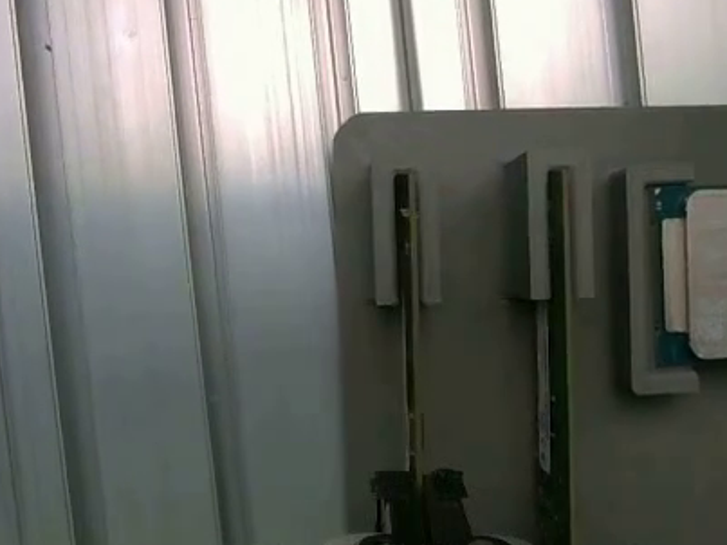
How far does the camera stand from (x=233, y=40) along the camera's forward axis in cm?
19.3

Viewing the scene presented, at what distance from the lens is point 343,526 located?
0.191m

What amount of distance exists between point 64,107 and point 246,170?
0.052 meters

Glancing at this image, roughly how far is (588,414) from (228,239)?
107 millimetres

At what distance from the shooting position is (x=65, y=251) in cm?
19.1

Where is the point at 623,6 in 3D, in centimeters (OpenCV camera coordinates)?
(7.2, -7.4, 19.6)

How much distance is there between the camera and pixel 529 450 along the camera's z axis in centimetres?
18.7

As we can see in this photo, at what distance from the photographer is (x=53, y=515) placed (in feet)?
0.626

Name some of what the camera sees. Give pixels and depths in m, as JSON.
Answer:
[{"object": "ram", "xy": [410, 311], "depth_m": 0.166}, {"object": "shiny metal table", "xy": [125, 233], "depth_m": 0.192}]

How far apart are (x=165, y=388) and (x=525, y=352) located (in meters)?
0.097

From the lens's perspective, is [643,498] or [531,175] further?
[643,498]

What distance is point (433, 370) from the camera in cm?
18.7

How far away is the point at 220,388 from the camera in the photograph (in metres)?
0.192

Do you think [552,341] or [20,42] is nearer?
[552,341]

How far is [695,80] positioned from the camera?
0.195 meters

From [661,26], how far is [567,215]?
0.074m

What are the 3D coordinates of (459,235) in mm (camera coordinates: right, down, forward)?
(25, -10, 188)
